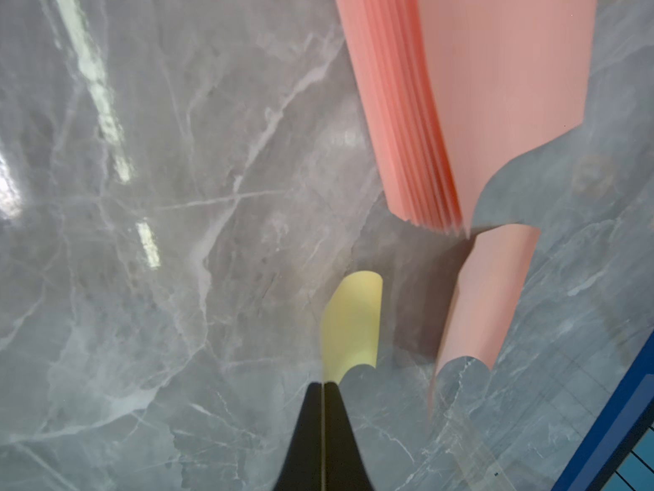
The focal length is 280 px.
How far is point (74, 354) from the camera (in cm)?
9.9
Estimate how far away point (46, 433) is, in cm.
11.0
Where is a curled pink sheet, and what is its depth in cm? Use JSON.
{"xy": [491, 295], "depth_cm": 13.9}
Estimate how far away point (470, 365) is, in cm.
16.6
